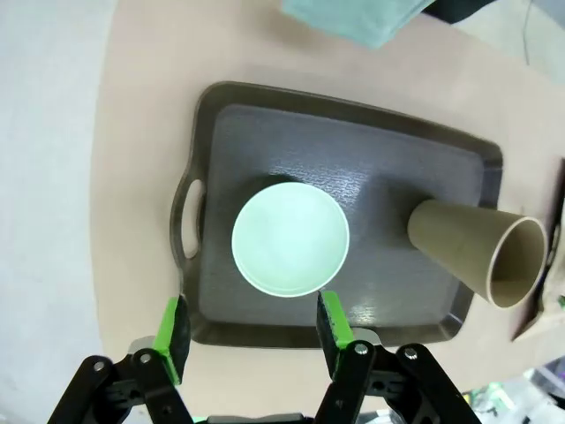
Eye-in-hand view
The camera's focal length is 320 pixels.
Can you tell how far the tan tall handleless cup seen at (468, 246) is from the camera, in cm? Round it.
Approximately 25 cm
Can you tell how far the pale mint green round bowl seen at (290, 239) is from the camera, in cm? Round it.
Approximately 32 cm
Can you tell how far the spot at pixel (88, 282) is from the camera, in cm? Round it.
Approximately 122 cm
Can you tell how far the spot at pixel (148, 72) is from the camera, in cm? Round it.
Approximately 31 cm
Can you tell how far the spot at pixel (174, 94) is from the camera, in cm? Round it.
Approximately 31 cm
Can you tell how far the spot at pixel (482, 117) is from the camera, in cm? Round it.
Approximately 36 cm
